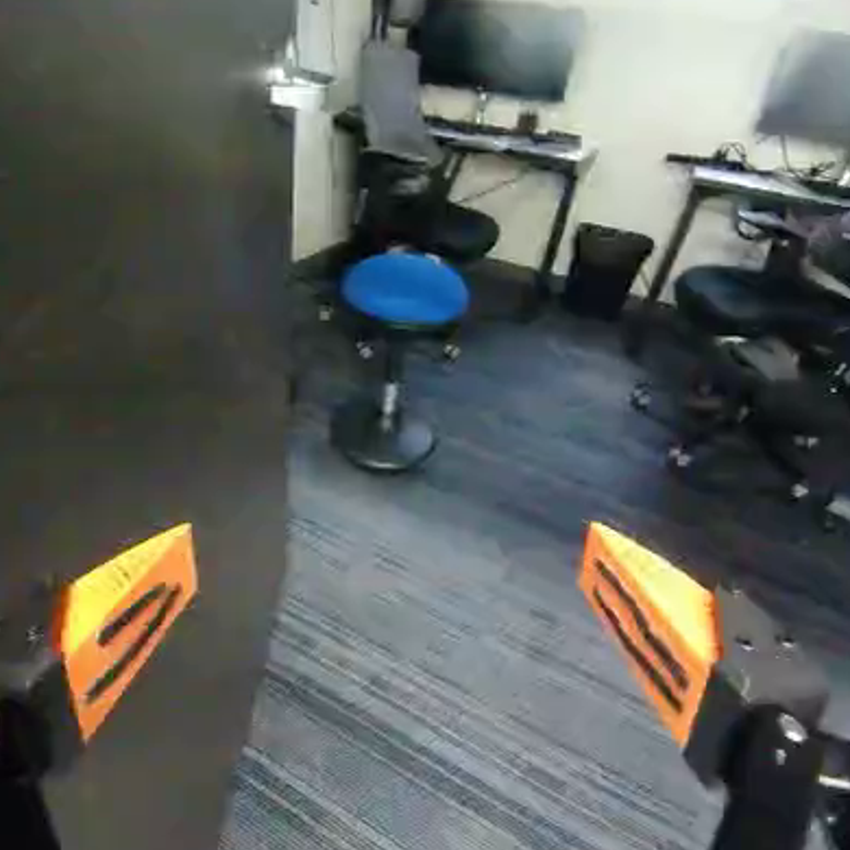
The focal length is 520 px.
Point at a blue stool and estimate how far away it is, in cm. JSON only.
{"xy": [408, 299], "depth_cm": 127.5}
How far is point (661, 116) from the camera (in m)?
2.34
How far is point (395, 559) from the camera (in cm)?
129.1
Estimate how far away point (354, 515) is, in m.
1.39
